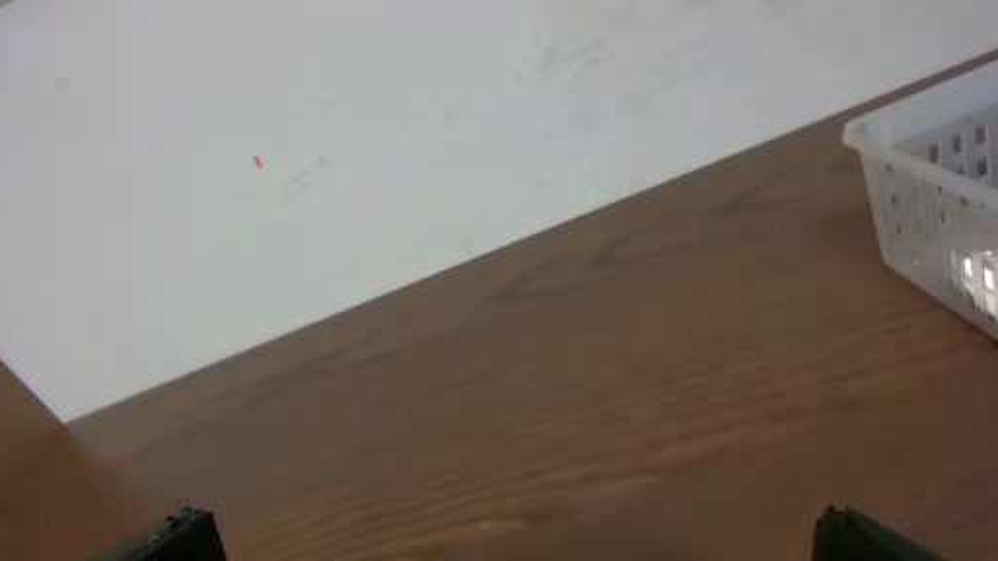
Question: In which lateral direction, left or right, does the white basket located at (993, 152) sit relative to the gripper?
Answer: Right.

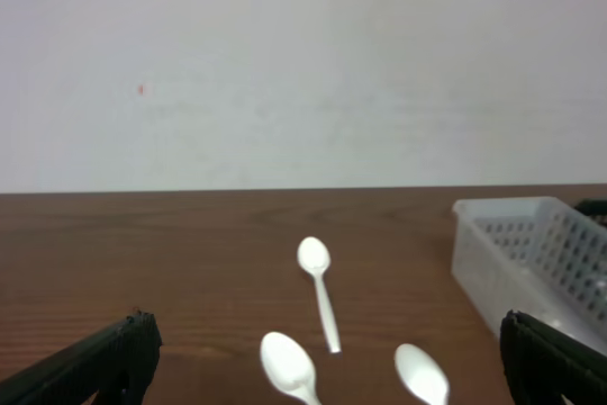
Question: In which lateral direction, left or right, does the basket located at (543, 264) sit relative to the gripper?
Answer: Right.

